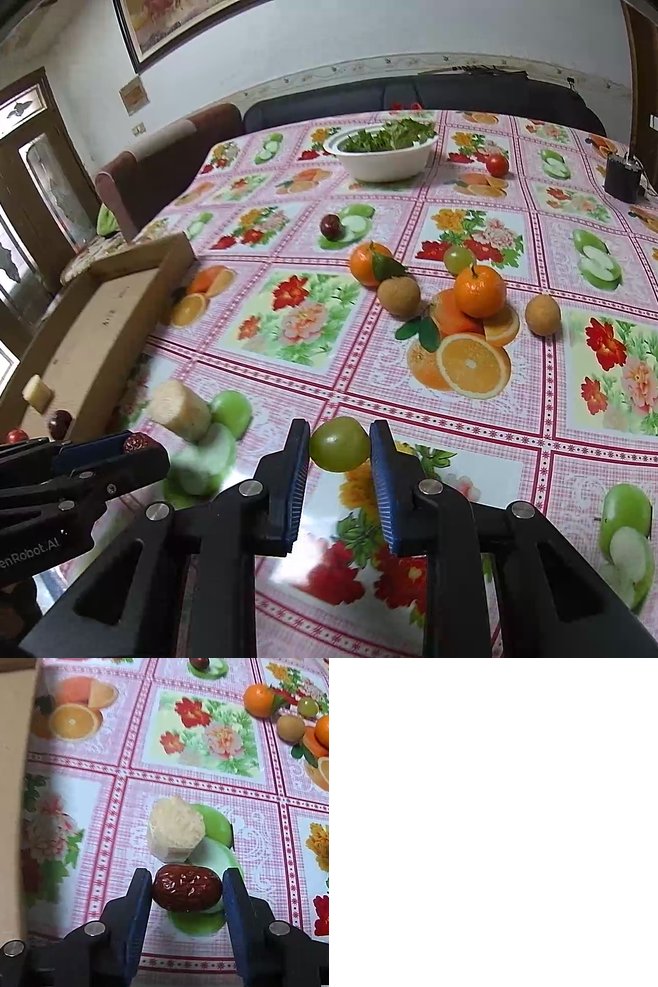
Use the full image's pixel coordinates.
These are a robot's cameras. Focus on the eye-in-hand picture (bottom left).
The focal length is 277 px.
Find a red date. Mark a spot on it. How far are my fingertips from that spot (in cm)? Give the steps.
Where the fingertips would meet: at (185, 877), depth ≈ 13.1 cm
Red date: at (187, 886), depth ≈ 11.4 cm
Ahead = object depth − fingertip depth = 11.4 − 13.1 = -1.7 cm
Right of the fingertips ≈ 0.1 cm
Down from the fingertips ≈ 0.0 cm
Distance = √(ahead² + right² + down²) = √((-1.7)² + 0.1² + 0.0²) = 1.7 cm
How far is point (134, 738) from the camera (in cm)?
21.1
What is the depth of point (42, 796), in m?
0.167
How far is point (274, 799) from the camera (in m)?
0.208
